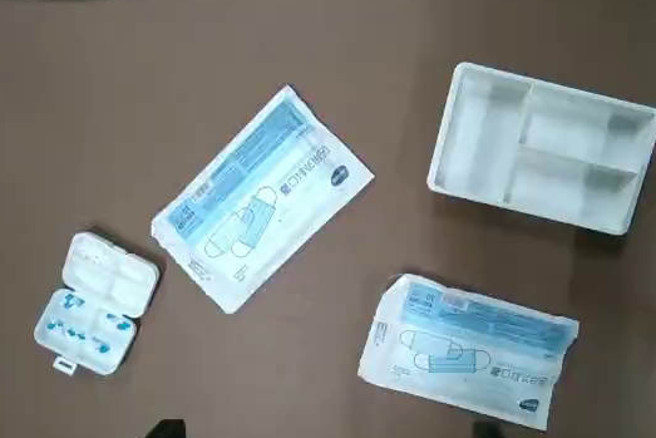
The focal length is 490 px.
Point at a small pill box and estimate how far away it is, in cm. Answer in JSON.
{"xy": [87, 325], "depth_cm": 60.3}
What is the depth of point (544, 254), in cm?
58.7
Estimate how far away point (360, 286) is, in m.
0.597
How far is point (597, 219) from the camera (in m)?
0.576
